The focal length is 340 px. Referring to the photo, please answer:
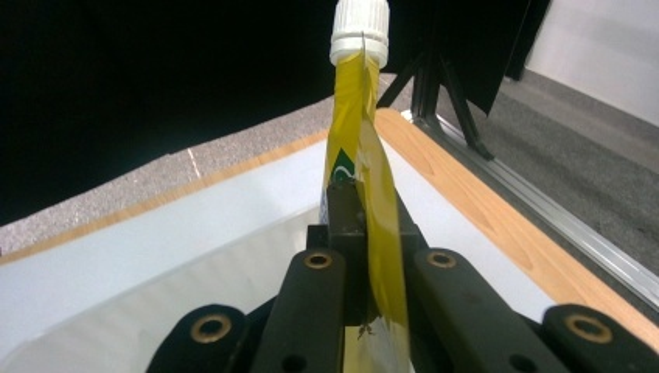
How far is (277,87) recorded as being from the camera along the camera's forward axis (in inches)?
49.88

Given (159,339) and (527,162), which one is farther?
(527,162)

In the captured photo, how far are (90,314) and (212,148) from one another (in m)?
1.32

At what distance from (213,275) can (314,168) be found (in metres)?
0.20

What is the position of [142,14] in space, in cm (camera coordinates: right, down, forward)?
(-50.7, -47.1, 91.3)

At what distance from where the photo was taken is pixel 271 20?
3.564 ft

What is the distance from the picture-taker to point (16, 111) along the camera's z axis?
2.954 ft

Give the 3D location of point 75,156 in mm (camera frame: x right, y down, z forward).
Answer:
(-803, -99, 1064)

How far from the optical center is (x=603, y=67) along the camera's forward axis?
127.7 centimetres

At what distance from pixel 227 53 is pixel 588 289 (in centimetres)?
110.0

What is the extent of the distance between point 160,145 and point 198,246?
990mm

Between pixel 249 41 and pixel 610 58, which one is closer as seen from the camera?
pixel 249 41

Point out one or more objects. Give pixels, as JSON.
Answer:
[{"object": "pouch", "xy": [372, 210]}]

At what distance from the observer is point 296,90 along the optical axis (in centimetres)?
131.8

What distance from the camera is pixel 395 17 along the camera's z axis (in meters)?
1.23

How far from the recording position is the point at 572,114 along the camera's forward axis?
141.4 cm

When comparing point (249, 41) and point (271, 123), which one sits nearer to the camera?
point (249, 41)

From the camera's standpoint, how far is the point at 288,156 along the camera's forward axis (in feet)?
1.40
